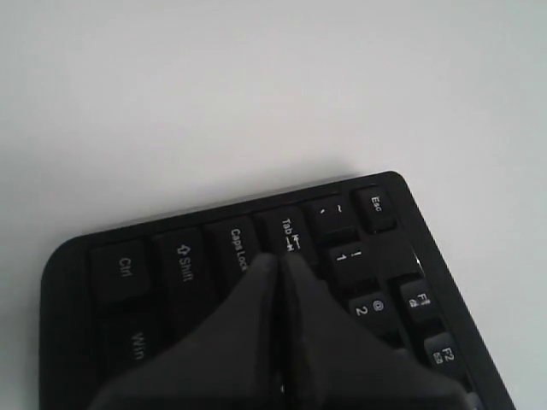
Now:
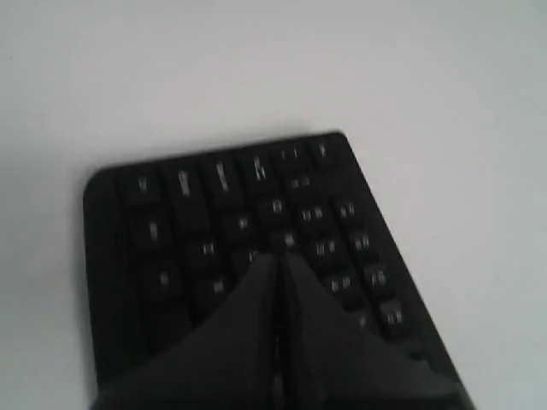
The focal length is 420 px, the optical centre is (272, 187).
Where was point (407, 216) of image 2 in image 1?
[487, 290]
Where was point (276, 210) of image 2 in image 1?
hidden
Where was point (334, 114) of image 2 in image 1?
[383, 148]
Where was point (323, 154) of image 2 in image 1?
[378, 210]
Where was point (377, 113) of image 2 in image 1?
[437, 146]
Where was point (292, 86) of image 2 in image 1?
[328, 113]
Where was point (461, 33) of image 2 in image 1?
[530, 43]
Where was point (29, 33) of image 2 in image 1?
out of view
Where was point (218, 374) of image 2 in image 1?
on the gripper
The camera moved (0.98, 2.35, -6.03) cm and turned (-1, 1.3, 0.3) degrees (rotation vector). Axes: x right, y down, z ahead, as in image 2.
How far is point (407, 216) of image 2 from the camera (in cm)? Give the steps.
In image 1: (487, 290)
Lens distortion: small
With the camera's turn undone = (487, 290) rotated by (1, -1.3, -0.3) degrees = (475, 280)
Shift in x = 475 - 407 = 68 px
Pixels from centre = 475 - 272 = 203 px
Depth = (focal length · move right - pixels from centre · move ahead) / shift = (420 · 0.98 - 203 · (-6.03)) / 68 = (411.6 - (-1224.09)) / 68 = 1635.69 / 68 = 24.1 cm
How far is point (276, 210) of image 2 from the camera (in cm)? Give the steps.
In image 1: hidden, so can't triangulate
Depth by eye ≈ 20.2 cm
